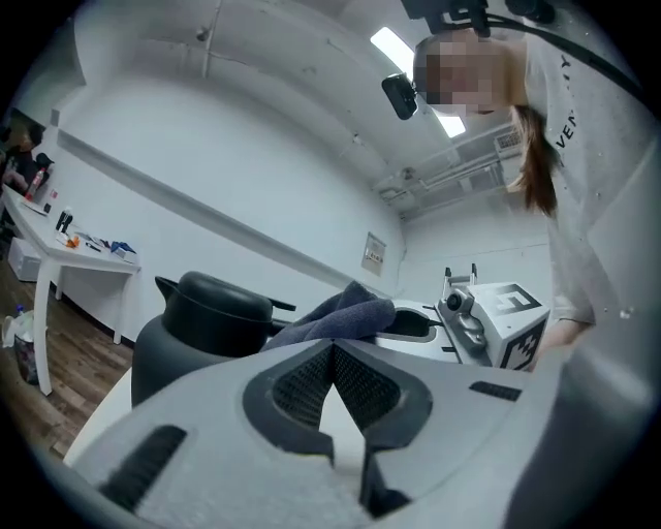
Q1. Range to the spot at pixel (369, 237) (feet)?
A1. 7.4

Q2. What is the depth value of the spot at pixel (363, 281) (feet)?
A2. 6.9

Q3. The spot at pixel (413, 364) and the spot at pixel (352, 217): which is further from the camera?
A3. spot at pixel (352, 217)

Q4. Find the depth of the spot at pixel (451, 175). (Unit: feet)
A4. 5.9

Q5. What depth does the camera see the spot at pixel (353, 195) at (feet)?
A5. 7.1

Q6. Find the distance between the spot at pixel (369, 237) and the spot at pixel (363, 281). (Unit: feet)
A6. 2.2

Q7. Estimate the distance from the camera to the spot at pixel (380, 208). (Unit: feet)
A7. 8.2

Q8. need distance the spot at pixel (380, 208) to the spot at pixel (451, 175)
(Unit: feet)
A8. 4.1

